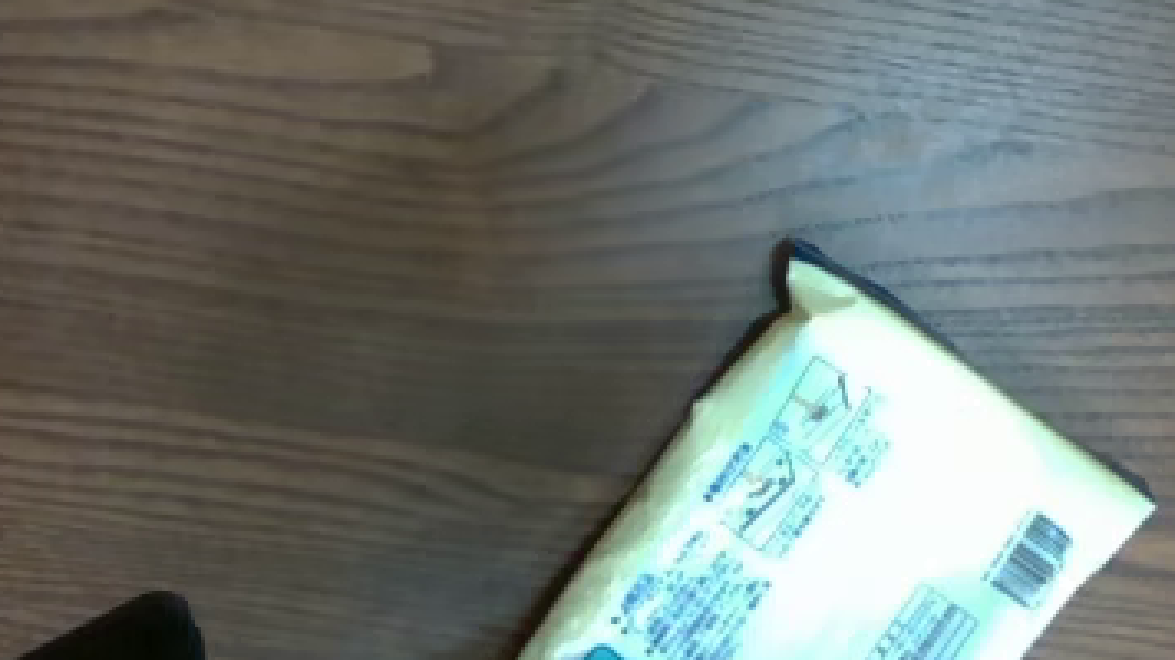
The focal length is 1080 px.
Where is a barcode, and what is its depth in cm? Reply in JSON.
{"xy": [1031, 565], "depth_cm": 30.9}
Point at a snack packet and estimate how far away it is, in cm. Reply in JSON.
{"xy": [863, 532], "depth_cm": 31.8}
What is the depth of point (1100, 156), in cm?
34.3
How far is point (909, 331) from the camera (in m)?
0.319
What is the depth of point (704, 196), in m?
0.337
